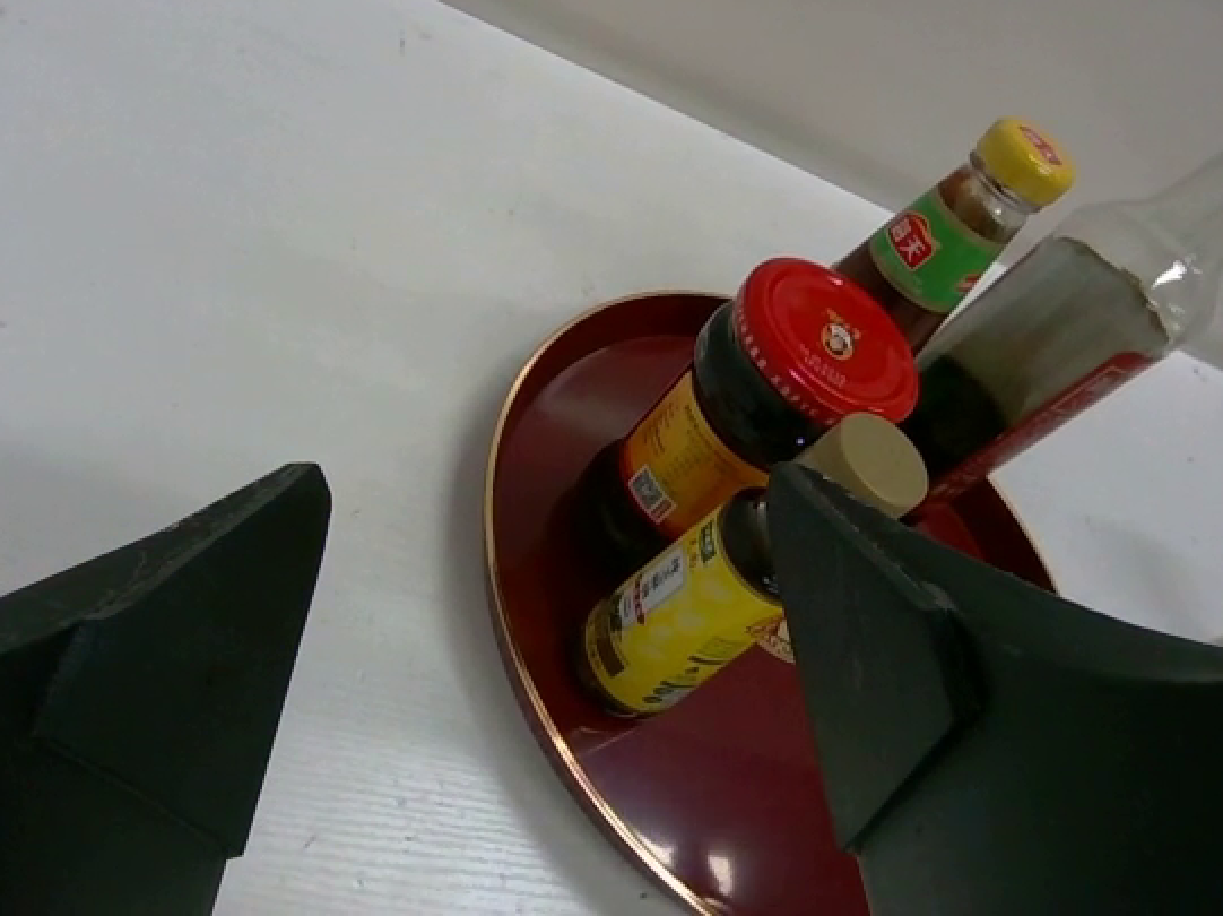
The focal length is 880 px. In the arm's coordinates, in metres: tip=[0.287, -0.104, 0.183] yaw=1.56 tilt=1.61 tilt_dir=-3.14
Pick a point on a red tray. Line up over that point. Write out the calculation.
Red tray: at (706, 790)
Spot straight below the gripper: (303, 781)
Offset right in the picture ≈ 0.141 m
Offset up in the picture ≈ 0.015 m
Picture right, in the arm's axes = (cos(yaw), sin(yaw)) = (cos(1.56), sin(1.56)) = (0.011, 1.000)
Picture up, in the arm's axes = (-sin(yaw), cos(yaw)) = (-1.000, 0.011)
Move = offset right × picture right + offset up × picture up = 0.141 × (0.011, 1.000) + 0.015 × (-1.000, 0.011) = (-0.013, 0.141) m
Target = tip + move = (0.287, -0.104) + (-0.013, 0.141) = (0.274, 0.037) m
Length of the move = √((-0.013)² + 0.141²) = 0.142 m
Lined up to begin with (within 0.02 m)? 0.142 ≥ 0.02, so no
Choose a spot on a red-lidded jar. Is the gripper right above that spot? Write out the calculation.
Red-lidded jar: at (796, 356)
Spot straight below the gripper: (303, 781)
Offset right in the picture ≈ 0.094 m
Offset up in the picture ≈ 0.093 m
Picture right, in the arm's axes = (cos(yaw), sin(yaw)) = (cos(1.56), sin(1.56)) = (0.011, 1.000)
Picture up, in the arm's axes = (-sin(yaw), cos(yaw)) = (-1.000, 0.011)
Move = offset right × picture right + offset up × picture up = 0.094 × (0.011, 1.000) + 0.093 × (-1.000, 0.011) = (-0.092, 0.095) m
Target = tip + move = (0.287, -0.104) + (-0.092, 0.095) = (0.195, -0.009) m
Length of the move = √((-0.092)² + 0.095²) = 0.132 m
Lined up (within 0.02 m)? 0.132 ≥ 0.02, so no
